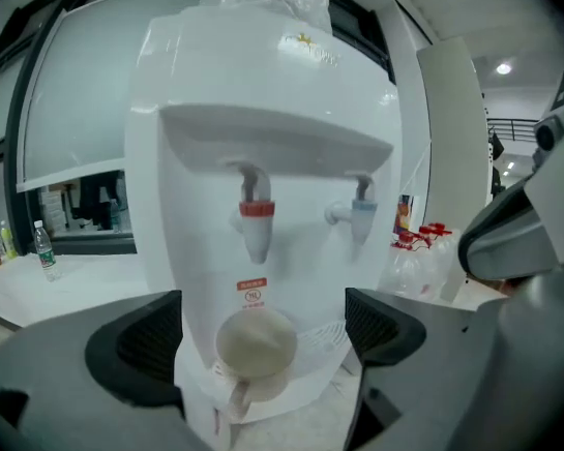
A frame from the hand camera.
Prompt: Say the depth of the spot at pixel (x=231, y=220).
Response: 13.7 cm

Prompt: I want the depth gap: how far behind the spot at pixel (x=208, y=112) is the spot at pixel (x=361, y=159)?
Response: 8.8 cm

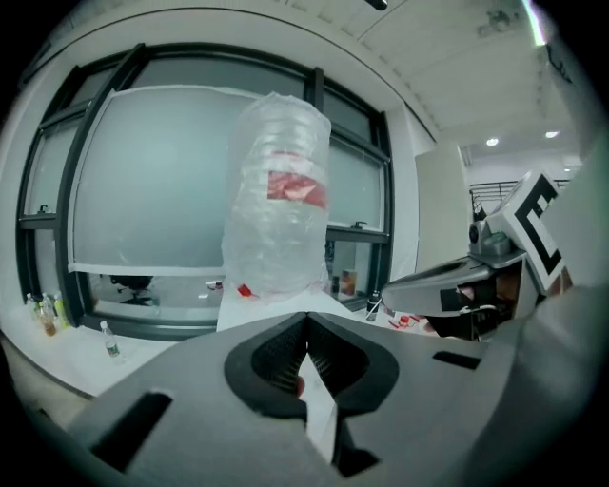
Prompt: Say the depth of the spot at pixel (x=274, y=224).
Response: 24.8 cm

